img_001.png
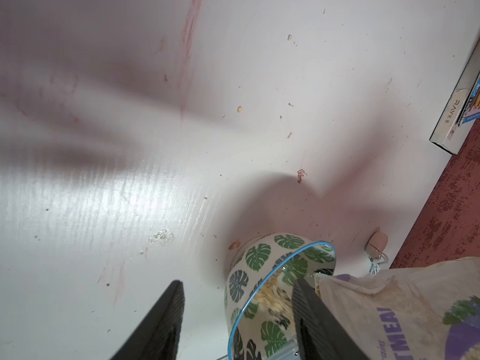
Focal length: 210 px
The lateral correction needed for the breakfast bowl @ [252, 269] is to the right.
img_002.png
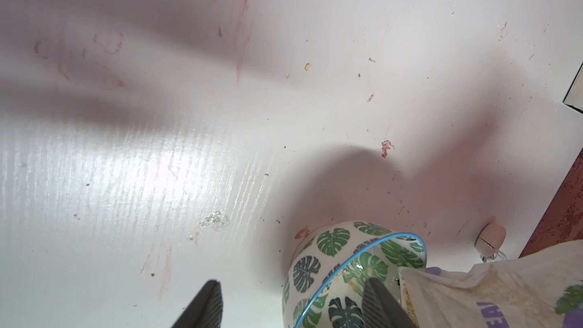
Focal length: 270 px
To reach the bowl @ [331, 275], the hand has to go right.
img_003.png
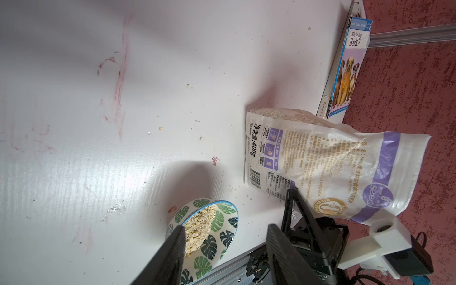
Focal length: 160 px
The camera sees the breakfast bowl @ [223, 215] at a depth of 26.3 cm.
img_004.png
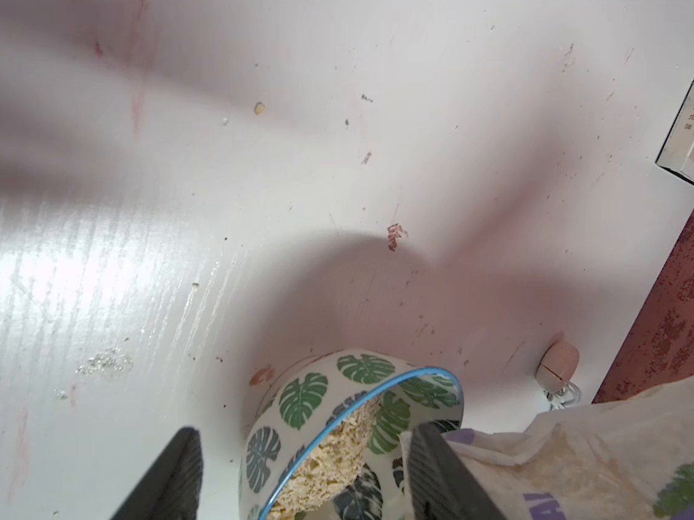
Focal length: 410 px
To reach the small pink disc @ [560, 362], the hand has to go right.
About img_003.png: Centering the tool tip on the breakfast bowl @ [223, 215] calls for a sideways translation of 0.4 cm to the left.
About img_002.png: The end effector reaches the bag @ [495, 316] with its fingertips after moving 12.3 cm to the right, 7.6 cm down and 3.8 cm forward.
